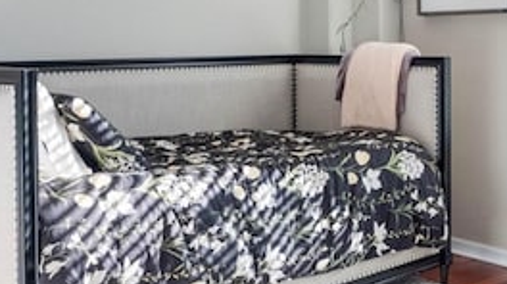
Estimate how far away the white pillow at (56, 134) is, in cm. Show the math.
Edge pixels: (40, 82), (54, 180)
Actual size ≈ 28.8 cm
Size in pixels = √((54 - 40)² + (180 - 82)²) = 99 px
Focal length ≈ 730 px
Depth = focal length × actual size / size in pixels = 730 × 28.8 / 99 = 212.4 cm
